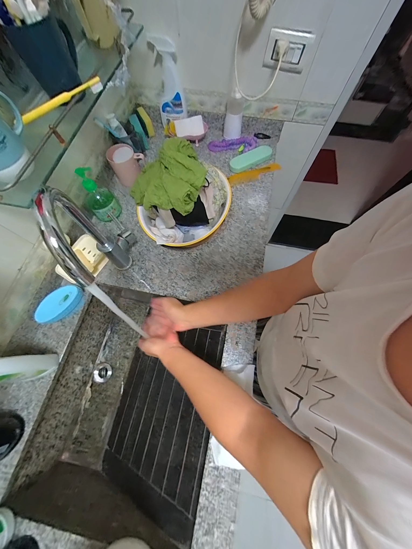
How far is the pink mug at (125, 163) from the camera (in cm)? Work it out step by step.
Edges: (106, 152), (140, 172)
True span ≈ 13.2 cm
Span in the image = √((140 - 106)² + (172 - 152)²) = 39 px
Focal length ≈ 190 px
Depth = focal length × true span / span in the image = 190 × 13.2 / 39 = 64.3 cm
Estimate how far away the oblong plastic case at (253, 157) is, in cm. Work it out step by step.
Edges: (229, 168), (272, 149)
True span ≈ 17.5 cm
Span in the image = √((272 - 229)² + (168 - 149)²) = 47 px
Depth = focal length × true span / span in the image = 190 × 17.5 / 47 = 70.7 cm
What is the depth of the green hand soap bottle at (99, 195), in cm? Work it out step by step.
Edges: (75, 169), (118, 218)
True span ≈ 19.1 cm
Span in the image = √((118 - 75)² + (218 - 169)²) = 65 px
Depth = focal length × true span / span in the image = 190 × 19.1 / 65 = 55.8 cm
